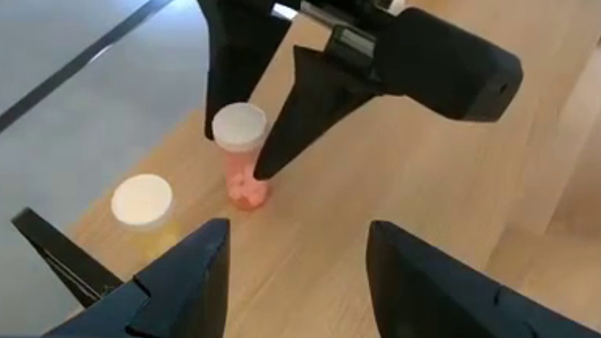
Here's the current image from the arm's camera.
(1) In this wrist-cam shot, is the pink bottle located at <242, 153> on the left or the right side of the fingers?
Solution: left
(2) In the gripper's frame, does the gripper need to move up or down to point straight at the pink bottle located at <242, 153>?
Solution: down
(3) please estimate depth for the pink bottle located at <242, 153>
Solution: 251 millimeters
